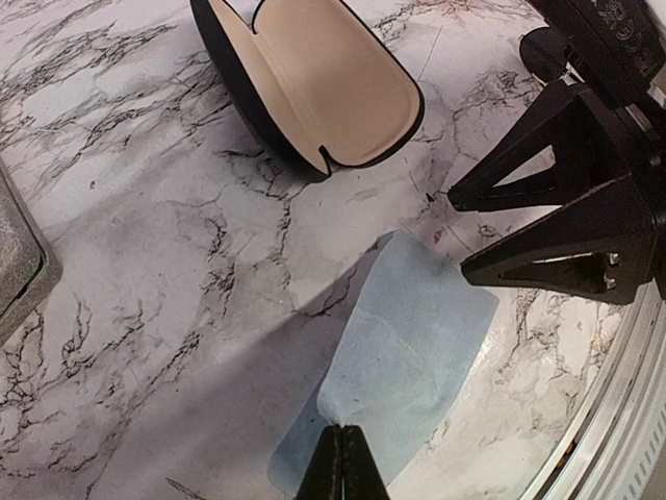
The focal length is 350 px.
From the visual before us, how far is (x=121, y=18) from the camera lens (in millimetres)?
198

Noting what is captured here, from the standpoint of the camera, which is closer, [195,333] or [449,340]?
[195,333]

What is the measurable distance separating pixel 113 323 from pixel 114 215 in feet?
0.178

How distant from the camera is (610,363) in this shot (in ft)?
0.636

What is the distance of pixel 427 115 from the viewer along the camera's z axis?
0.731ft

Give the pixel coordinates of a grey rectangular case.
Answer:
(16, 261)

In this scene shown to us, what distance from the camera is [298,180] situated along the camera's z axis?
0.181m

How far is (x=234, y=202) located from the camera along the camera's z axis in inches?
6.61

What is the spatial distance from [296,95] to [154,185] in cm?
9.5

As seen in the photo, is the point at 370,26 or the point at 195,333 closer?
the point at 195,333

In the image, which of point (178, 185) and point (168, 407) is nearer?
point (168, 407)

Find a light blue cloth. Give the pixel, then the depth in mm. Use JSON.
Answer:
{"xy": [415, 334], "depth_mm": 162}

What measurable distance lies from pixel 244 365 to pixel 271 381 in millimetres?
14

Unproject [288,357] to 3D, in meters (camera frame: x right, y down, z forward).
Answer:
(-0.022, 0.044, 0.149)

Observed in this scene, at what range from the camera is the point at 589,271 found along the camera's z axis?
12.5 cm

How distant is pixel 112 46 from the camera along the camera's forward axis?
0.187 m

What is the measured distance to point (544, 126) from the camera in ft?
0.405

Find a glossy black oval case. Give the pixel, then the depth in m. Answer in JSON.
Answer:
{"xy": [312, 89], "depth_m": 0.187}

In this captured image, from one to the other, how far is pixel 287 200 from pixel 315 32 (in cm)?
10.7

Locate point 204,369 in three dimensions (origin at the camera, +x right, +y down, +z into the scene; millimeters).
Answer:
(-58, 48, 138)
